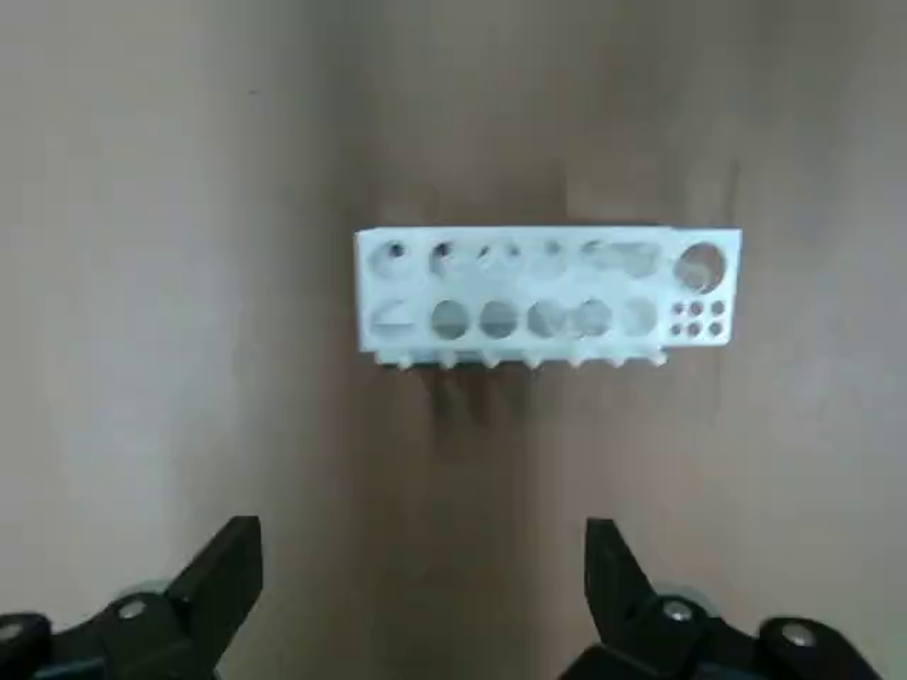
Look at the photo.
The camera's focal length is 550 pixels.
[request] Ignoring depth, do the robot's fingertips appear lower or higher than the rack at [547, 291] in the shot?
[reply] lower
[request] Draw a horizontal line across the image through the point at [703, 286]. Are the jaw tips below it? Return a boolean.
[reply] true
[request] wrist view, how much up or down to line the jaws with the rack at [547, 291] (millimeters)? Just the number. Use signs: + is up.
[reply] 62
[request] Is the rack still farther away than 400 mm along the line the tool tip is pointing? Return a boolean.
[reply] false
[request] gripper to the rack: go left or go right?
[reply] right
